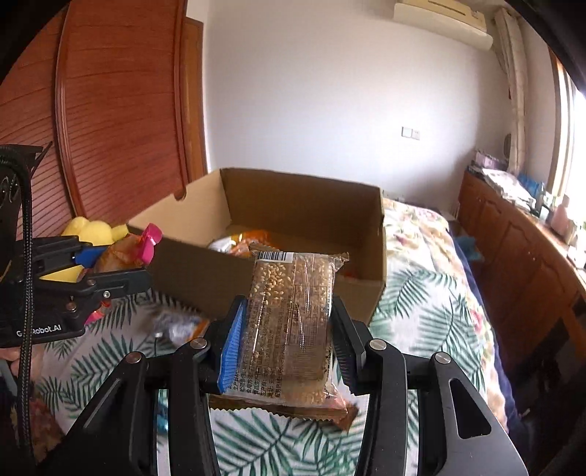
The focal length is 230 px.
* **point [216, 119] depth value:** 192.1 cm
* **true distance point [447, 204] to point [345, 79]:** 144.8 cm
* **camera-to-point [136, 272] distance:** 12.9 cm
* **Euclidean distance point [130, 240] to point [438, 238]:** 114.8 cm
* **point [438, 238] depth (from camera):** 91.5 cm
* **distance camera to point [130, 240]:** 14.0 cm
